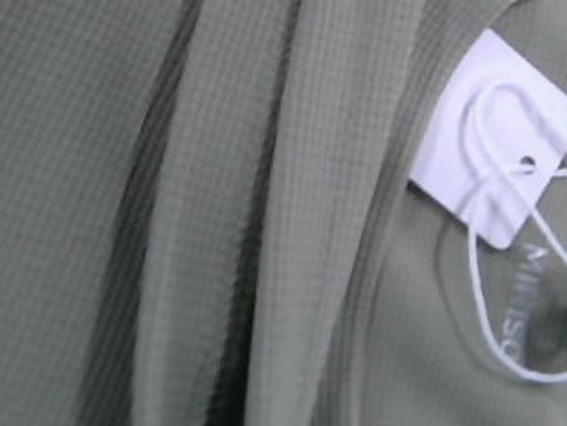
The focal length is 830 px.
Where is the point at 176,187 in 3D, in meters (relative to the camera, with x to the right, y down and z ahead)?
(-0.021, -0.005, 0.165)

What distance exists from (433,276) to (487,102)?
0.04m

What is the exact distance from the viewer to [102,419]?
160mm

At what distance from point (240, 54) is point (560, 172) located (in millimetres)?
77

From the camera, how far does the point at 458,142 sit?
7.04 inches

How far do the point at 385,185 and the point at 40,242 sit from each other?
0.07m

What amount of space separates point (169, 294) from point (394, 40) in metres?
0.07

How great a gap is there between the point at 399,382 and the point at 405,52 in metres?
0.07

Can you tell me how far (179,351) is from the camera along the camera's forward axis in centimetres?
16.0

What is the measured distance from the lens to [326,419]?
0.17 m

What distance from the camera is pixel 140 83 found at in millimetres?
166

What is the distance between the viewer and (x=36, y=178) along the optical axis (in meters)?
0.16

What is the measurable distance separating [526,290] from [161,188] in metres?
0.08

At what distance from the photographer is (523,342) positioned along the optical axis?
17.8 centimetres

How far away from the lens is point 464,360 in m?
0.17

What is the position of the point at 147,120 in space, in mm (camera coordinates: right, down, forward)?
(-27, -18, 165)

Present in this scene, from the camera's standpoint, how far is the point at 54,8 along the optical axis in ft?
0.53

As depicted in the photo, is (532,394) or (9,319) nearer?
(9,319)

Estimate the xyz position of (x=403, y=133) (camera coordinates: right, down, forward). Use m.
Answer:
(0.026, -0.017, 0.176)
